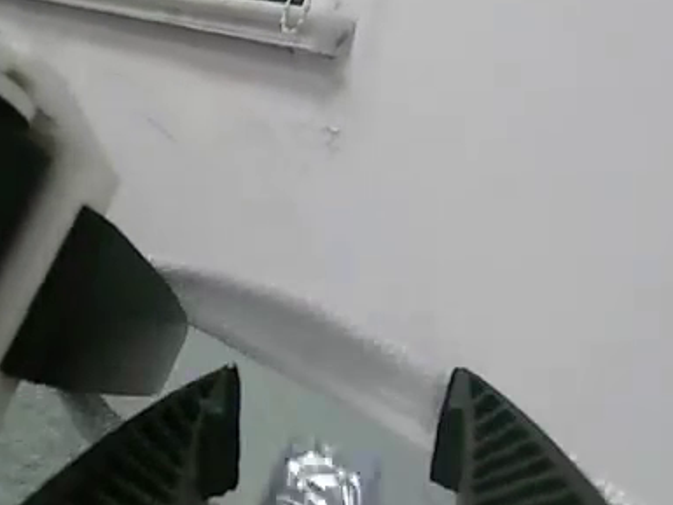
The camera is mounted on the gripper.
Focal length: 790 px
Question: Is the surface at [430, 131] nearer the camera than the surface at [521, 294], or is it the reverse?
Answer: surface at [521, 294]

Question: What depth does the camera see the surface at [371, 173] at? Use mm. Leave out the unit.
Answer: 586

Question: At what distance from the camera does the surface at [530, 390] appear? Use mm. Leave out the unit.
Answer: 457

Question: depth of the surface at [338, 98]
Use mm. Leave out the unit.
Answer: 629

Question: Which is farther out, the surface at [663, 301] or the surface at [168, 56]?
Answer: surface at [168, 56]

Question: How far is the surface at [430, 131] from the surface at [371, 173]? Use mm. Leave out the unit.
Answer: 56

